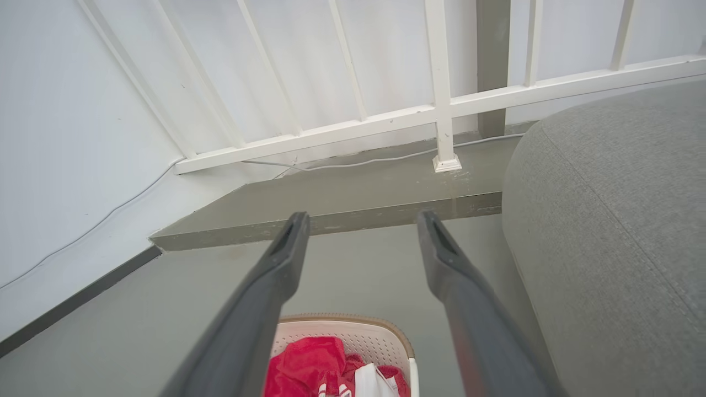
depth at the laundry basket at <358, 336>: 0.44 metres
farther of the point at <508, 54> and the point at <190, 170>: The point at <190, 170>
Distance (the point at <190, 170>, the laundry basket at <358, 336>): 0.76 metres
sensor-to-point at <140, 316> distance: 0.74 metres
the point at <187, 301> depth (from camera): 0.74 metres
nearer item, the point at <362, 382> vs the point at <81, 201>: The point at <362, 382>
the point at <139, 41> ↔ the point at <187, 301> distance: 0.73 metres
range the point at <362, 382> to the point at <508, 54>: 0.88 metres
